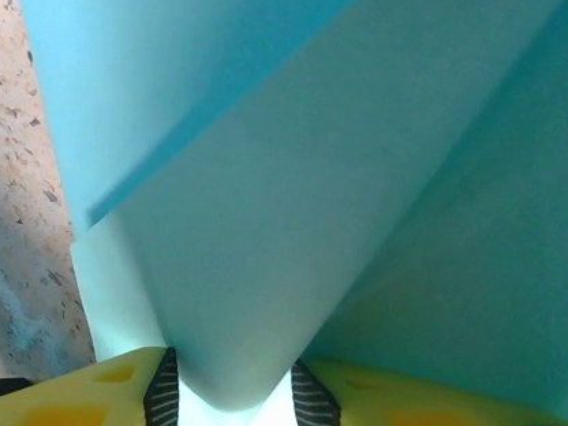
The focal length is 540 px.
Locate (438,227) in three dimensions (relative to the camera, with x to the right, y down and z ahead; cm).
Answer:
(1.8, 0.2, 6.6)

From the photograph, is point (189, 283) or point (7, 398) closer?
point (7, 398)

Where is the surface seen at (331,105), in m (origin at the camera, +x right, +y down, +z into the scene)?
(0.005, -0.013, 0.063)

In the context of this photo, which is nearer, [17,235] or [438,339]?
[438,339]

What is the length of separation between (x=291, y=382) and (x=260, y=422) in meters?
0.019

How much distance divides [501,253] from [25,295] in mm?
126

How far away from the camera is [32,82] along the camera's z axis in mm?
95

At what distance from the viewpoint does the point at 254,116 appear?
0.069m

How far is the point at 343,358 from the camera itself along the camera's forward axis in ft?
0.282

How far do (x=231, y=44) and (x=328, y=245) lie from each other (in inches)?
1.16

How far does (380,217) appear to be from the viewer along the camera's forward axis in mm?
68

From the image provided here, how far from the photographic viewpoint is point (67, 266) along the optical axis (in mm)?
122

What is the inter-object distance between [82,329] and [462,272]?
10.0cm

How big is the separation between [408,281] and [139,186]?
45mm

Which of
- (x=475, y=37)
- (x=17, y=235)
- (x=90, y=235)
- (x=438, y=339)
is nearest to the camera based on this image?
(x=475, y=37)

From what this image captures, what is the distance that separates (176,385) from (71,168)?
0.147 ft

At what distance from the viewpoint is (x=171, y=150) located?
80 millimetres

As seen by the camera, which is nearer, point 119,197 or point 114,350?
point 119,197

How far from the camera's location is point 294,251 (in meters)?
0.077

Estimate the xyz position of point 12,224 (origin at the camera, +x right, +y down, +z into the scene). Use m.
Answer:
(-0.067, 0.003, 0.126)

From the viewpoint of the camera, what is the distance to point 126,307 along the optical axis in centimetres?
10.4

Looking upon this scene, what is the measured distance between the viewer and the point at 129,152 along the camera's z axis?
86 millimetres

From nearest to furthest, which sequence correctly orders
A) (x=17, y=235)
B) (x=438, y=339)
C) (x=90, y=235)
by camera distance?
(x=438, y=339) < (x=90, y=235) < (x=17, y=235)
